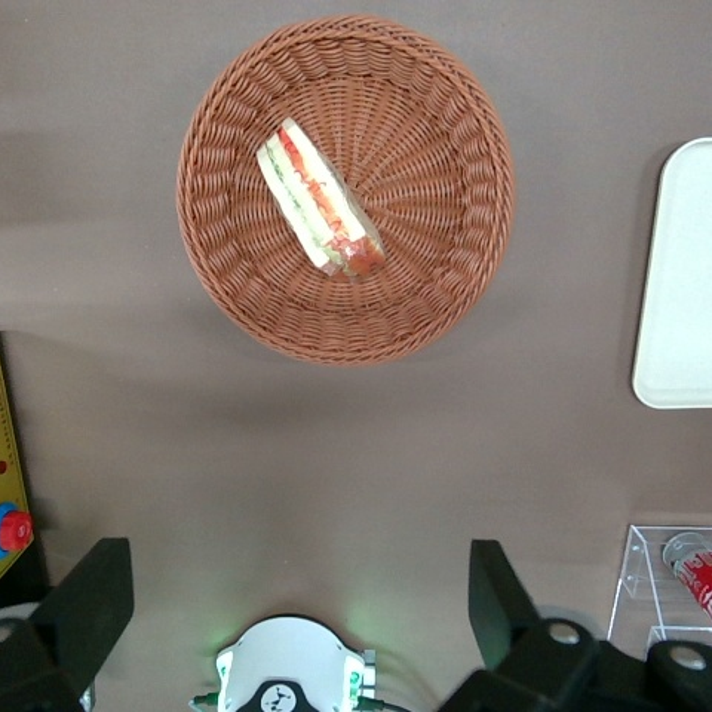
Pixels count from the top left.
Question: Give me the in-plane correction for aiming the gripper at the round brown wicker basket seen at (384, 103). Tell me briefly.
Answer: Go 1.8 inches right and 8.8 inches up.

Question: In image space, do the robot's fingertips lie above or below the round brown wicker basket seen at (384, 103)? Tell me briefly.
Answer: In the image, the robot's fingertips are below the round brown wicker basket seen at (384, 103).

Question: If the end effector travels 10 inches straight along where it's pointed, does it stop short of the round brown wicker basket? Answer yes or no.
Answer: Yes

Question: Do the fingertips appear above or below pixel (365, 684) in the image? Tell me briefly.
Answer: In the image, the fingertips are above pixel (365, 684).

